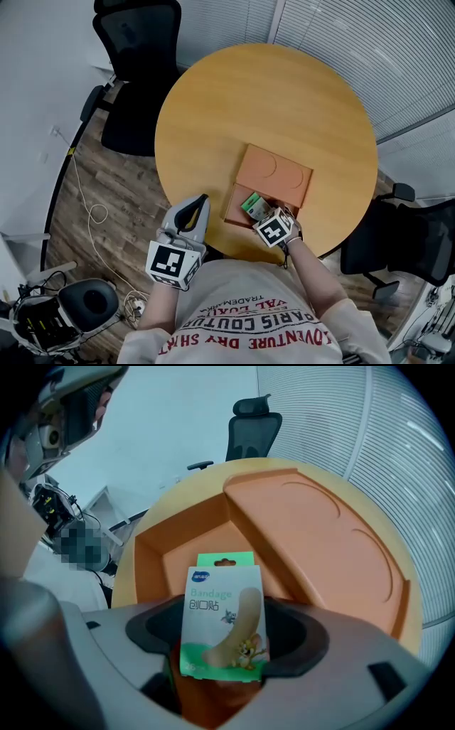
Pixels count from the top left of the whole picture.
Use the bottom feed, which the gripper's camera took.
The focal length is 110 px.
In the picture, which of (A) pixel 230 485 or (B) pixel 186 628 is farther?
(A) pixel 230 485

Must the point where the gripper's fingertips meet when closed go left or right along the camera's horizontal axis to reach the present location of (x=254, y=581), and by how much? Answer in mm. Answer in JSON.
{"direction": "right", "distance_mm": 30}

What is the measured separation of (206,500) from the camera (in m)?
0.131

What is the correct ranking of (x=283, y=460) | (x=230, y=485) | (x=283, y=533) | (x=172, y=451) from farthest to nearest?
1. (x=172, y=451)
2. (x=283, y=460)
3. (x=230, y=485)
4. (x=283, y=533)

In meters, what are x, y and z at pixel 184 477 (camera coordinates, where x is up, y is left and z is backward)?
(0.994, 0.617, -1.349)

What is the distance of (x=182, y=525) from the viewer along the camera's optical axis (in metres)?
0.141

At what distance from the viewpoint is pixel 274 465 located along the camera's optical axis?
381 millimetres

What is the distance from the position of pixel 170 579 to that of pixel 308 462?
114.5 cm

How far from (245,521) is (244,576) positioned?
0.062 meters

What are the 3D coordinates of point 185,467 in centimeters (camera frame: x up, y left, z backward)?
(107.8, 57.9, -124.6)

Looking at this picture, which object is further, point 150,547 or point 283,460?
point 283,460

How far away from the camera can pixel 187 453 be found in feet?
3.623

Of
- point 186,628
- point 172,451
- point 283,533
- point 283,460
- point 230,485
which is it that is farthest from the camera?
point 172,451

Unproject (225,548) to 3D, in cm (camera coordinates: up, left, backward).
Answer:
(-0.4, 0.2, -15.0)

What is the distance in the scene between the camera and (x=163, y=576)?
0.442ft

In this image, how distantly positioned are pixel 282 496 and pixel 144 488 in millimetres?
1886

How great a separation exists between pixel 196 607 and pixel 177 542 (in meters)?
0.109

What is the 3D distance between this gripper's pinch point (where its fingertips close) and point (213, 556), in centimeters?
4.3

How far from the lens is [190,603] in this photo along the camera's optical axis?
0.254 ft

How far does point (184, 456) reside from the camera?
3.678 ft

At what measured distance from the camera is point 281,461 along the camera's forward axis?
41.8cm

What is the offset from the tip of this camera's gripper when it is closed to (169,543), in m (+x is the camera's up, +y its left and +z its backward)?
(0.055, 0.080, -0.045)

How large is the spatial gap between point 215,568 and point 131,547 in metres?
0.211

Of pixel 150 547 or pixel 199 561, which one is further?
pixel 150 547

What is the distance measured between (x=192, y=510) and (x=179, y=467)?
63.39 inches

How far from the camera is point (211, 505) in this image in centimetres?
13.9

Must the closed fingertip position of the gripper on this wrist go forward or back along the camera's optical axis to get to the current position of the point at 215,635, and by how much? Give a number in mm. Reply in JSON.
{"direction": "back", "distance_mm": 42}
